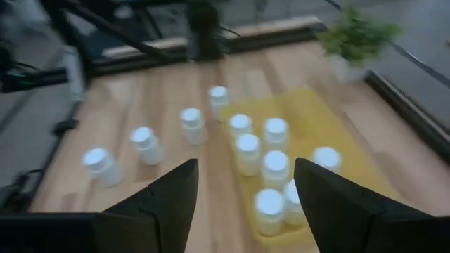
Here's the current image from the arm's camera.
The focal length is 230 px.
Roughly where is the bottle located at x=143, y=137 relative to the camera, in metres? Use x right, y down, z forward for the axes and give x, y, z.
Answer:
[-0.145, 0.017, 0.400]
